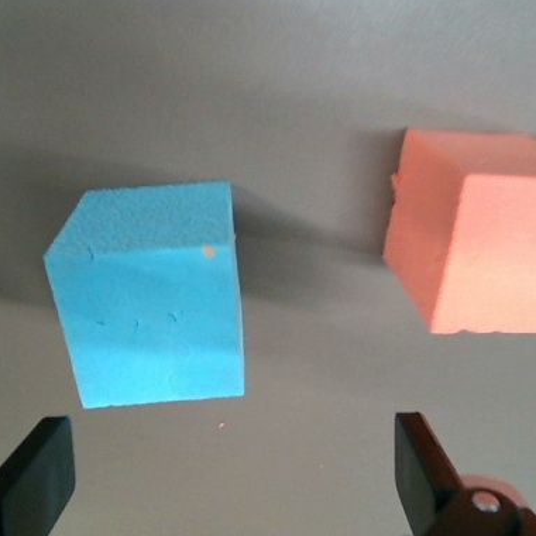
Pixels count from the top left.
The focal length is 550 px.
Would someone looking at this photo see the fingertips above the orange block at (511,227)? No.
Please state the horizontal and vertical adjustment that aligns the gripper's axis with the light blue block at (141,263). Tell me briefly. You'd move 2.9 cm to the left and 4.6 cm up.
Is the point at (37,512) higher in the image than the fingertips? No.
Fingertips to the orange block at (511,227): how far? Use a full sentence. The orange block at (511,227) sits 10.5 cm from the gripper's fingertips.
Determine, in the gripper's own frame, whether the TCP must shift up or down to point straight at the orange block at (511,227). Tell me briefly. Go up.
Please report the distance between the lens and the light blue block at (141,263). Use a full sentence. The distance between the lens and the light blue block at (141,263) is 17.0 cm.
